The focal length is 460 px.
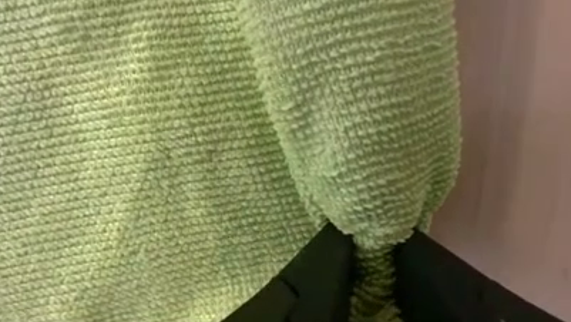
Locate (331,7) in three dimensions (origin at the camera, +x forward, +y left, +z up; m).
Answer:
(0.077, -0.008, 0.026)

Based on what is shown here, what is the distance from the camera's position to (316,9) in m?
0.078

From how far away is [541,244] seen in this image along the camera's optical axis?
0.319ft

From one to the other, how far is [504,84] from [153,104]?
0.228 feet

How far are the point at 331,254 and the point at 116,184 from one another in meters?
0.045

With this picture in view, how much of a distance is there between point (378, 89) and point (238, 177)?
3.4 cm

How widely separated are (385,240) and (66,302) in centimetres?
6.9

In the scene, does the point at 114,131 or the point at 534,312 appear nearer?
the point at 534,312

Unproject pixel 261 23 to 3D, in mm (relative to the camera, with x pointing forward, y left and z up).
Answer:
(83, 4, 24)

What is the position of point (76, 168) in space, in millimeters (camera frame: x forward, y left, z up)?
(95, 41, -2)

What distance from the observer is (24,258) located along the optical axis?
10.0 centimetres

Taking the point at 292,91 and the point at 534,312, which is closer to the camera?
the point at 534,312

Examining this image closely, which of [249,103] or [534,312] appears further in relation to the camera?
[249,103]

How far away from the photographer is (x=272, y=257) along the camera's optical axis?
10.0cm

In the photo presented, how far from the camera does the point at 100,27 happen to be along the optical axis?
8.9 cm

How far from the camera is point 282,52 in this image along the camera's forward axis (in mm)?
82

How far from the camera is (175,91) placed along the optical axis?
91 mm

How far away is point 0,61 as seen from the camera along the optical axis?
89 mm

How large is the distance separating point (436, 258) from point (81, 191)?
2.77 inches

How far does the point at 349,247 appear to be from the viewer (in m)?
0.088

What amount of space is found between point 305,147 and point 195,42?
0.029 m
